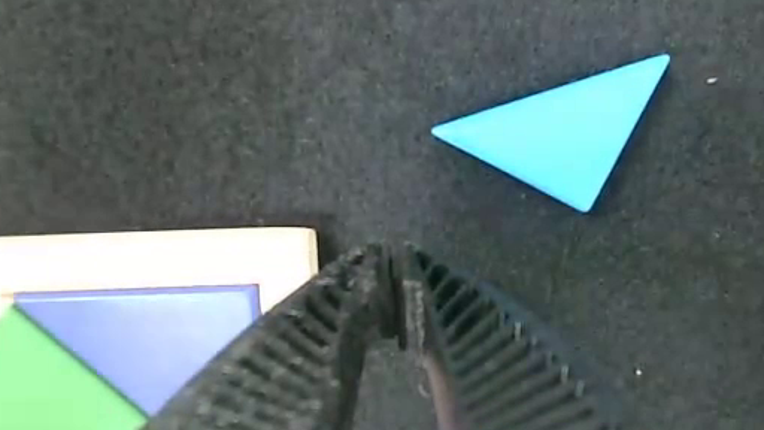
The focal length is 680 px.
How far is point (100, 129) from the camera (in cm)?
14.0
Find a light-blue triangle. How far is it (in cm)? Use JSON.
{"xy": [564, 132], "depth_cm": 13.4}
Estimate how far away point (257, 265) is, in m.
0.135
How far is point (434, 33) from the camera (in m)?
0.137
